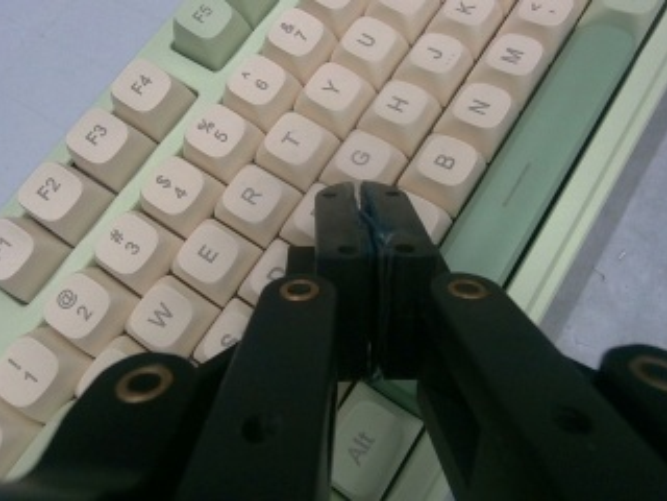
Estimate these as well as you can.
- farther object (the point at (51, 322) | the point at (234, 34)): The point at (234, 34)
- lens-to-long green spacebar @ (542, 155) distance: 4.5 in
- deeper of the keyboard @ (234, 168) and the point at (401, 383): The keyboard @ (234, 168)
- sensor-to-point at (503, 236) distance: 4.3 in
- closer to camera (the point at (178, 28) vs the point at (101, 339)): The point at (101, 339)
